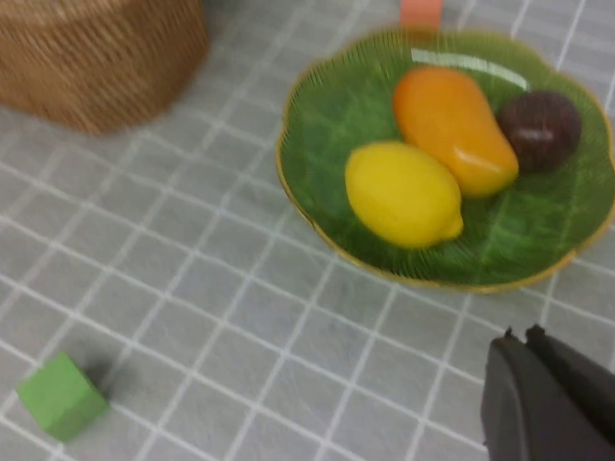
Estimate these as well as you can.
Q1. At what distance from the camera does pixel (414, 409) appear (meters)? Roughly is fine. Just the number.
A1. 0.36

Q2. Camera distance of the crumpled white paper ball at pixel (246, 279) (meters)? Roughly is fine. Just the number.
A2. Crumpled white paper ball not found.

